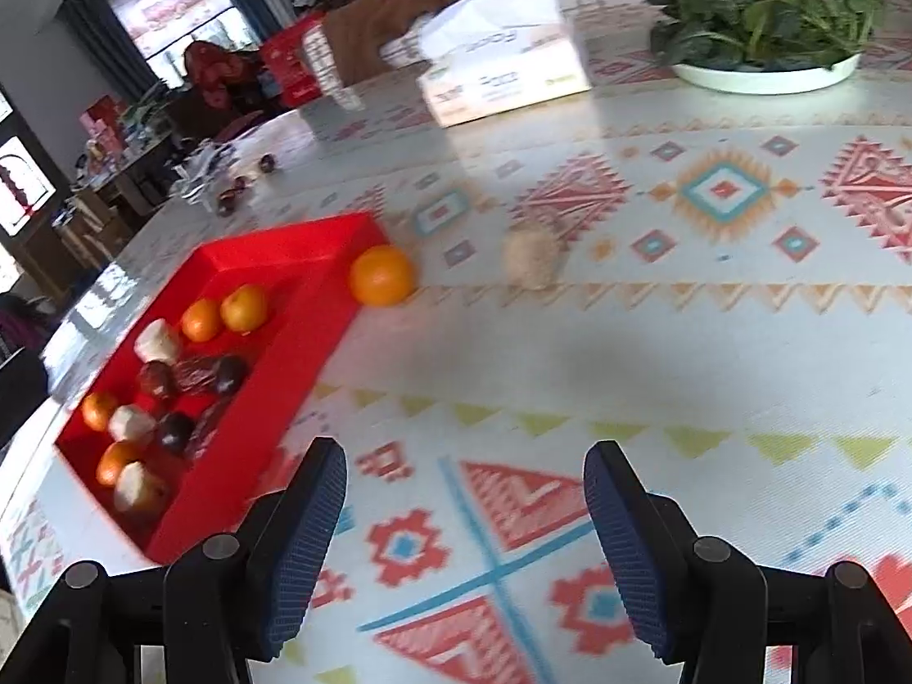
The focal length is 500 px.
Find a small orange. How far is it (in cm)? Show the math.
Position in the image: (381, 279)
Edge pixels: (349, 275), (416, 275)
Size in pixels = 416 - 349 = 67 px
Real size ~ 3.7 cm
Distance = focal length * real size / size in pixels = 500 * 3.7 / 67 = 27.6 cm
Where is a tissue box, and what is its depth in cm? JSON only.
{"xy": [512, 68], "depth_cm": 38.0}
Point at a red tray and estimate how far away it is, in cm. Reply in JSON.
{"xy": [299, 264], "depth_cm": 37.0}
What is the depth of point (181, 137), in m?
3.10
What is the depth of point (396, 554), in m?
0.18
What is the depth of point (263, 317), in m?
0.32
